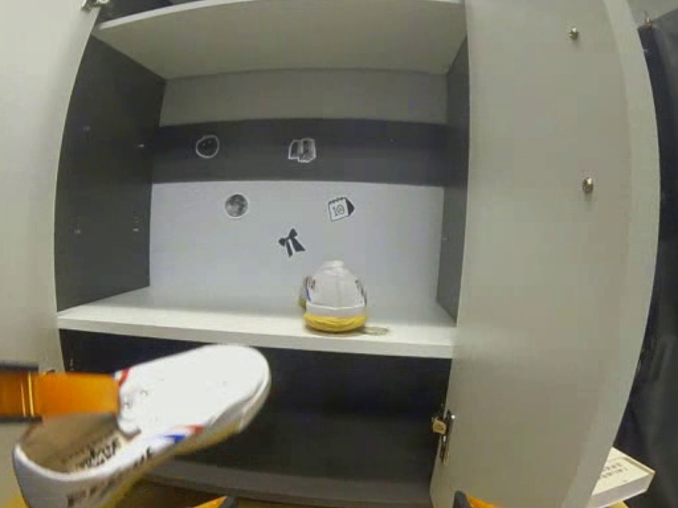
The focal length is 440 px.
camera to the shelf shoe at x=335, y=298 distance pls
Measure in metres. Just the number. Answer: 0.412
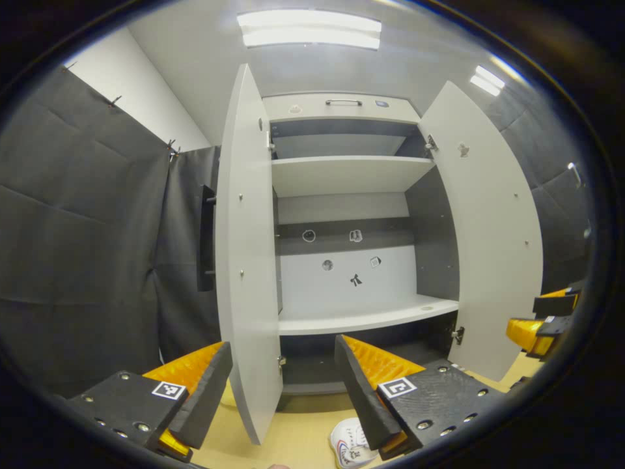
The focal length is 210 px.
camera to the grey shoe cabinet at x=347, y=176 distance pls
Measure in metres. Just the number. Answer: 0.668
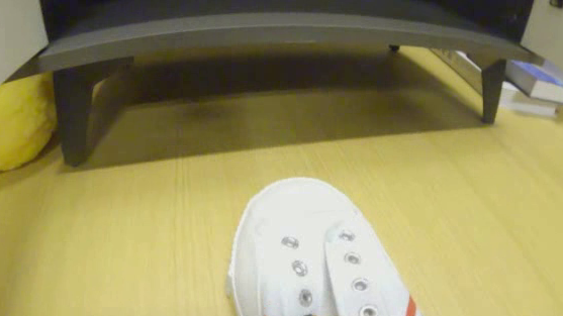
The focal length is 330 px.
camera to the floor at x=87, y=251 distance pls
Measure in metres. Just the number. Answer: 0.201
